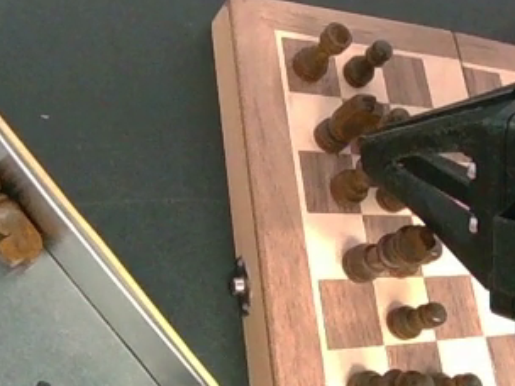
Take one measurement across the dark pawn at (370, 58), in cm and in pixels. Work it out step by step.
True size ≈ 2.8 cm
Edges: (348, 82), (387, 42)
Size in pixels = √((387 - 348)² + (82 - 42)²) = 56 px
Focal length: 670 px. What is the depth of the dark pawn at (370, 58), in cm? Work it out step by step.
Distance from the camera = focal length × true size / size in pixels = 670 × 2.8 / 56 = 33.5 cm
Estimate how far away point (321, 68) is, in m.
0.321
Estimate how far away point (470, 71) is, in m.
0.382
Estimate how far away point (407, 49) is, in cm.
36.5
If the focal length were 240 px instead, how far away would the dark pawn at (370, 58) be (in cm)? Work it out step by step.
Distance from the camera = focal length × true size / size in pixels = 240 × 2.8 / 56 = 12.0 cm
